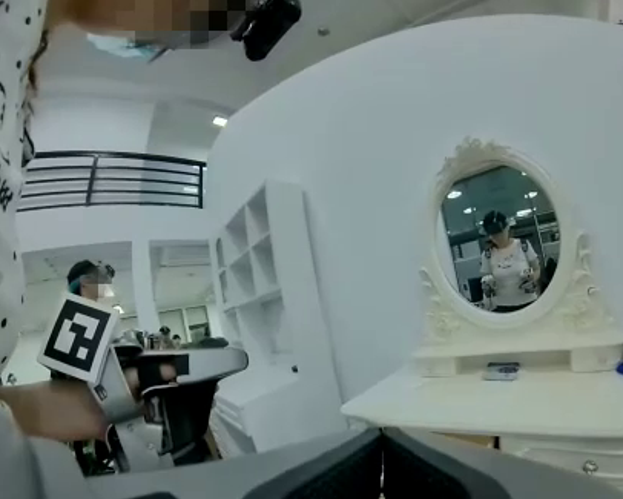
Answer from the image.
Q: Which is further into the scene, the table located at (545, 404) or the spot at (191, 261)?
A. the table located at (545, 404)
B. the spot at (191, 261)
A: B
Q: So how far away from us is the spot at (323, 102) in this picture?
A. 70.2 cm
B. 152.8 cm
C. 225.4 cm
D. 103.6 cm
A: B
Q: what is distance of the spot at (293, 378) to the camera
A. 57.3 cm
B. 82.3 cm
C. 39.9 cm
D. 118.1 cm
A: D
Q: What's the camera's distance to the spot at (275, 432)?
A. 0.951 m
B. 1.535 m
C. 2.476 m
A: A
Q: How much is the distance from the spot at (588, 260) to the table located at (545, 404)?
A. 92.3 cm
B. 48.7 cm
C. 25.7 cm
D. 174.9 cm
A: B
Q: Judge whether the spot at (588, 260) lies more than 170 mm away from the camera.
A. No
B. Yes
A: B
